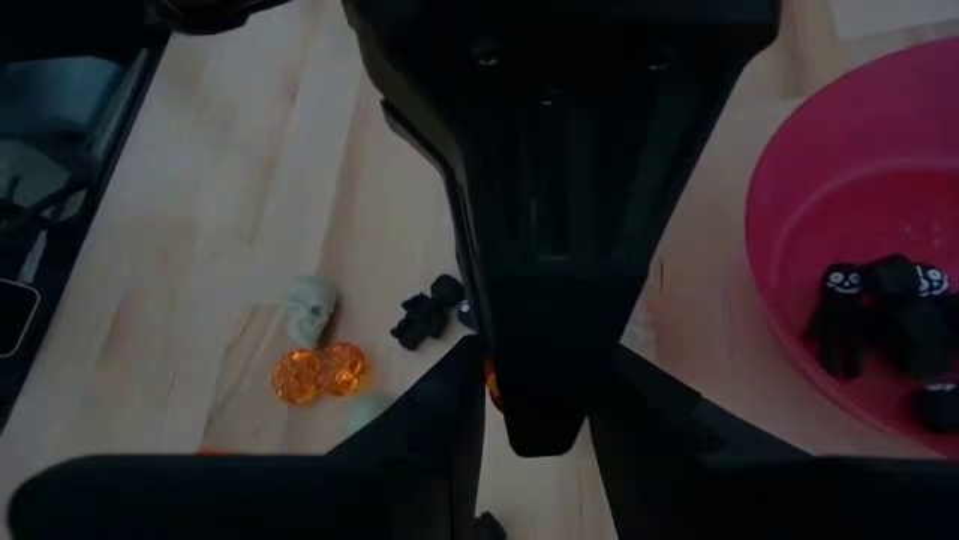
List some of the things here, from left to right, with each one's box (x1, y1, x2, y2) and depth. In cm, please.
orange faceted bead: [271, 350, 325, 405], 21.3 cm
white skull: [286, 276, 337, 348], 21.7 cm
orange faceted bead: [319, 342, 370, 396], 20.6 cm
black skeleton figurine: [390, 274, 465, 351], 20.1 cm
pink bowl: [746, 39, 959, 458], 16.8 cm
black skeleton figurine: [805, 264, 868, 380], 14.8 cm

